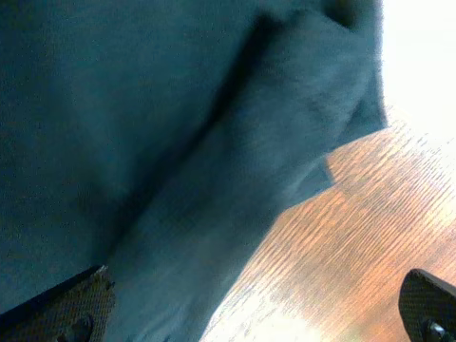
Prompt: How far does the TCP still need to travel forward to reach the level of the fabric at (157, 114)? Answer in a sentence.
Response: Ignoring sideways offset, the fabric at (157, 114) is ahead of the fingertips along the approach axis by 5.5 centimetres.

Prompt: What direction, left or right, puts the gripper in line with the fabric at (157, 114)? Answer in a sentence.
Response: In this image, the fabric at (157, 114) sits on the gripper's left.

